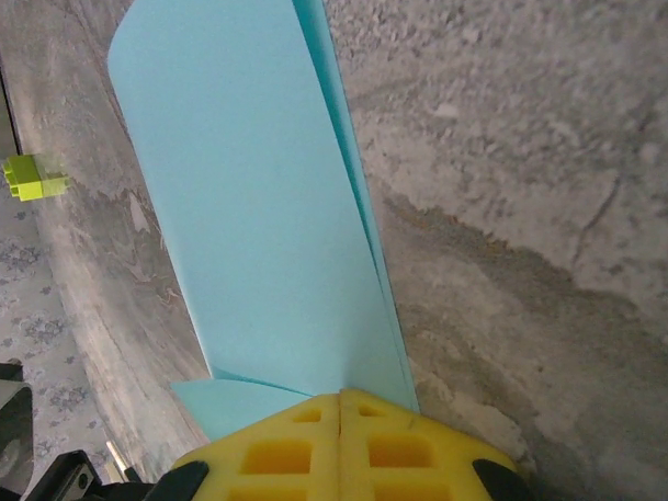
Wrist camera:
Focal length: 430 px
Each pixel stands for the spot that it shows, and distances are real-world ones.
How far is it from the spot at pixel (313, 431) over to the spot at pixel (0, 157)? Answer in a sentence. -> The distance of the spot at pixel (313, 431) from the spot at pixel (0, 157) is about 22.1 in.
Which is farther out, the spot at pixel (227, 78) or the spot at pixel (0, 157)? Answer in a sentence. -> Measured from the camera, the farther of the spot at pixel (227, 78) and the spot at pixel (0, 157) is the spot at pixel (0, 157).
Say the depth of the spot at pixel (313, 431). Answer in a sentence. -> The camera sees the spot at pixel (313, 431) at a depth of 2.9 in.
Could you estimate how much farther the spot at pixel (59, 409) is from the camera than the spot at pixel (434, 318)? Answer in a sentence. -> Behind the spot at pixel (434, 318), at a greater camera distance, sits the spot at pixel (59, 409), by 23.1 in.
Say whether the spot at pixel (63, 368) sits closer to the lens than the spot at pixel (361, 15) does. Answer yes or no. -> No
